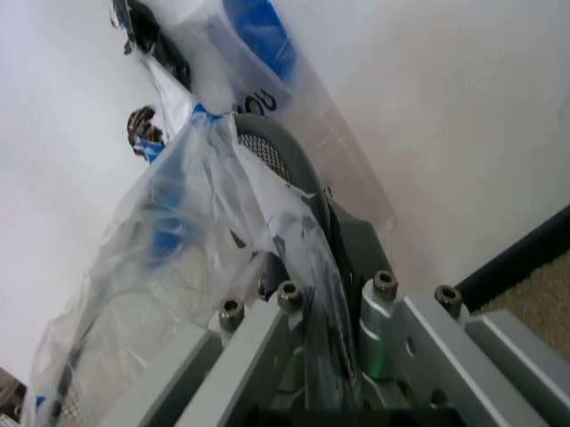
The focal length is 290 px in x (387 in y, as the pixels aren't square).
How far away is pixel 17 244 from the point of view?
551 mm

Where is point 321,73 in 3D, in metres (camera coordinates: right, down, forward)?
(0.053, -0.138, 0.374)

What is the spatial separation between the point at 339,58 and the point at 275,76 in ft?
0.307

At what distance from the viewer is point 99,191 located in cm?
48.4

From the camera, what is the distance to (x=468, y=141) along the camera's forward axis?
0.385 m

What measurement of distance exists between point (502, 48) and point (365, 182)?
199 mm

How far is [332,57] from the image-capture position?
0.366 m

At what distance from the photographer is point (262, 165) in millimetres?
139

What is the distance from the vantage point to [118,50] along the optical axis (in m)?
0.395

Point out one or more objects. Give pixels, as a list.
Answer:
- clear film (294, 241)

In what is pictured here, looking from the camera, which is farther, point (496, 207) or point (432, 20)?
point (496, 207)

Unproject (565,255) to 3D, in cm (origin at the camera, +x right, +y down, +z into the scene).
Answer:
(41.6, 4.5, 41.9)

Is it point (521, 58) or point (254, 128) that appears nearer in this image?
point (254, 128)

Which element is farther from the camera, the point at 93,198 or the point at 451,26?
the point at 93,198

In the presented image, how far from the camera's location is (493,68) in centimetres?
35.0

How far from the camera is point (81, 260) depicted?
54.7cm

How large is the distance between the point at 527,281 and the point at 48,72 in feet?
2.478

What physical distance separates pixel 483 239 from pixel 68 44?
0.639m
